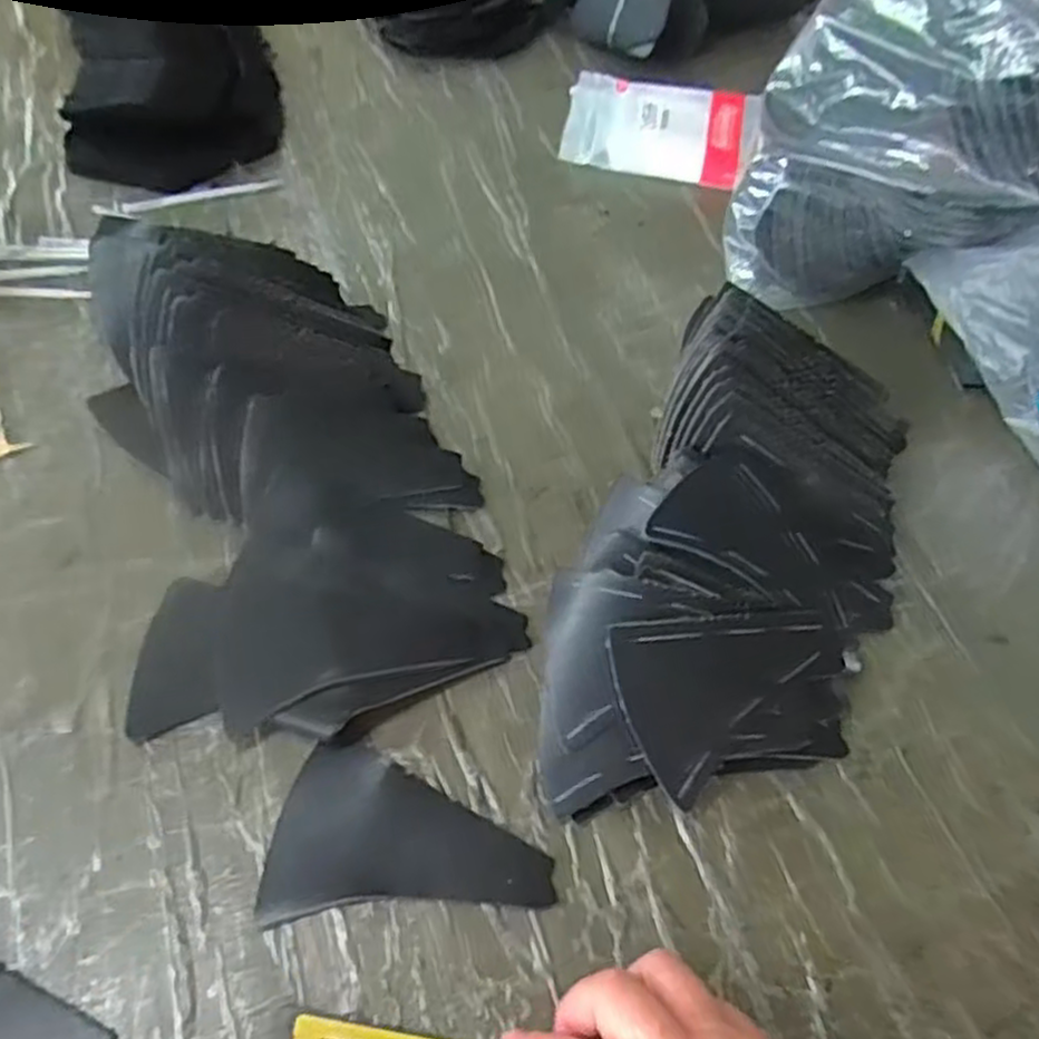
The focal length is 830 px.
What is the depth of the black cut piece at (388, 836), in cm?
37.7
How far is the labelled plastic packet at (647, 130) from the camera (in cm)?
67.6
